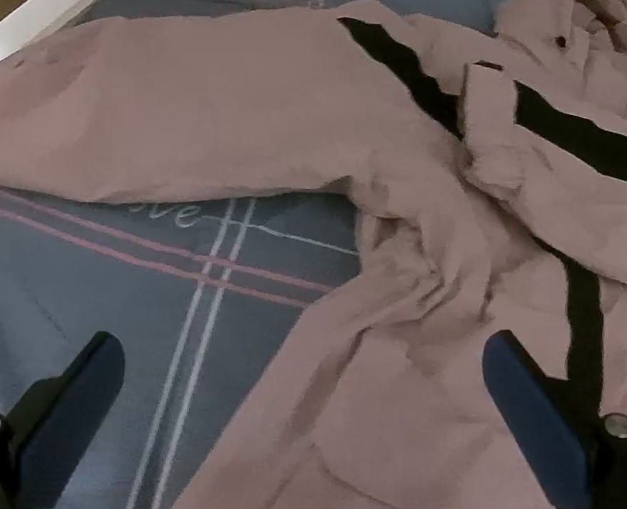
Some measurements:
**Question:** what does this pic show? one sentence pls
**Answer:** A wrist or gripper camera view of a long-sleeved garment lying on patterned fabric, with the gripper's fingers at the bottom.

**Question:** What's the distance from my viewpoint to the blue bed sheet at (74, 297)? Use a full sentence.
**Answer:** From the lens, the blue bed sheet at (74, 297) is about 239 millimetres away.

**Question:** What is the Euclidean distance between the spot at pixel (503, 430) and the spot at pixel (167, 173)? Use a full sentence.
**Answer:** The distance from the spot at pixel (503, 430) to the spot at pixel (167, 173) is 247 millimetres.

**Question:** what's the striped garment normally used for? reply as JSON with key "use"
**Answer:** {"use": "worn on the upper body as clothing"}

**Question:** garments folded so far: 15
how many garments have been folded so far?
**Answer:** 15 garments

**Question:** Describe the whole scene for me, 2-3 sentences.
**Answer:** A pinkish garment with dark stripes is spread out, somewhat crumpled, with one sleeve stretched out to the left. Under it is a blue-grey fabric with pink and white lines. Two dark gripper fingers come in at the lower left and lower right.

